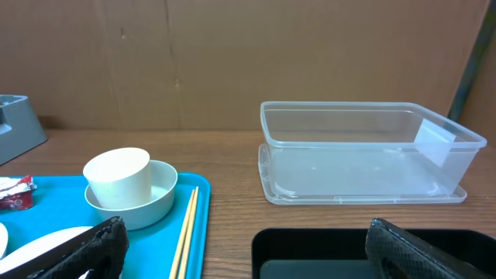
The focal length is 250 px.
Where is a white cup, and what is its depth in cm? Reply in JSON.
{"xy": [116, 171], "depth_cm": 31.3}
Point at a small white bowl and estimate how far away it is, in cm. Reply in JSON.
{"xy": [143, 215], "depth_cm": 32.2}
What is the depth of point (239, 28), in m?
0.54
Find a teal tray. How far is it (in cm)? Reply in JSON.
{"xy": [60, 211], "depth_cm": 36.4}
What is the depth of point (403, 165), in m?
0.37
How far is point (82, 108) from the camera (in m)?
0.62
